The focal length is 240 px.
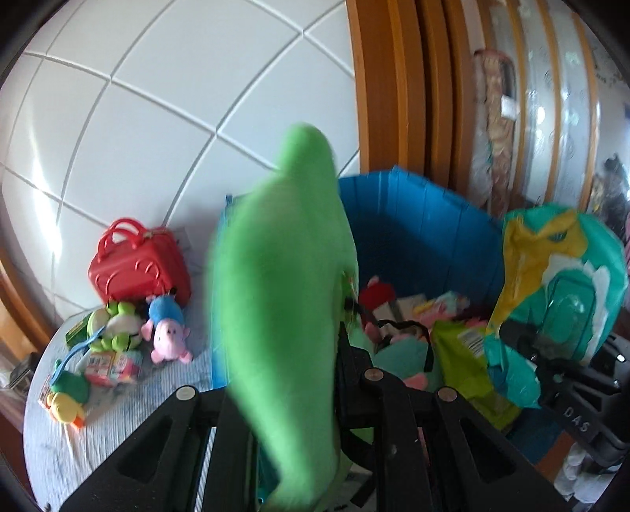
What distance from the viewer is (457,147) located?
704 millimetres

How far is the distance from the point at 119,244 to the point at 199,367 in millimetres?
400

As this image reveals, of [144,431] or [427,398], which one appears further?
[427,398]

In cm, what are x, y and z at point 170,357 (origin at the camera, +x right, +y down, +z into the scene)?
(-33.1, 21.1, 45.8)

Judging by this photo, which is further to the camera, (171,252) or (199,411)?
(171,252)

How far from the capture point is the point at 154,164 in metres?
0.54

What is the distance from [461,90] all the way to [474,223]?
661mm

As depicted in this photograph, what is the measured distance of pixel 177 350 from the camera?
459 mm

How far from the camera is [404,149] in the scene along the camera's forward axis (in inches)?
25.51

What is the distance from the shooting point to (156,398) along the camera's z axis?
0.39 metres

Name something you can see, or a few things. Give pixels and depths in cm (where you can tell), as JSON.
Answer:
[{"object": "blue bin", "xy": [425, 221], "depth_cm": 43.7}, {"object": "green plush", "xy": [284, 315]}]

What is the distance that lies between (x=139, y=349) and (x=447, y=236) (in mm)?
753

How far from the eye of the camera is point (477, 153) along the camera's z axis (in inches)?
29.02

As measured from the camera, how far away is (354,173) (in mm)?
783

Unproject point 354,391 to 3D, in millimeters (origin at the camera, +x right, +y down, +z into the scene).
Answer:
(14, 44, 75)

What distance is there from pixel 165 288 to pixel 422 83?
3.076 feet

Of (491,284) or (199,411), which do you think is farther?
(491,284)

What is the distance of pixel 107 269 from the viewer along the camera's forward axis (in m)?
0.46
